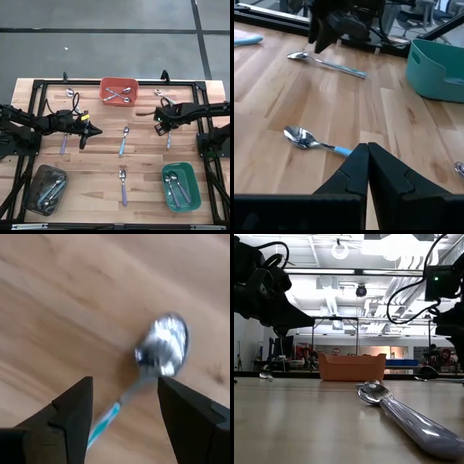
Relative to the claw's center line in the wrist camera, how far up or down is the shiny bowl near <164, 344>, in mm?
6 millimetres up
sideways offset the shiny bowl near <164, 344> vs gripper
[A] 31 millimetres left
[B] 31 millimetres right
[B] 31 millimetres right
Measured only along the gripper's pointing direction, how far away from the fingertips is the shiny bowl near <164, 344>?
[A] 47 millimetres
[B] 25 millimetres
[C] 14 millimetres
[A] 47 millimetres
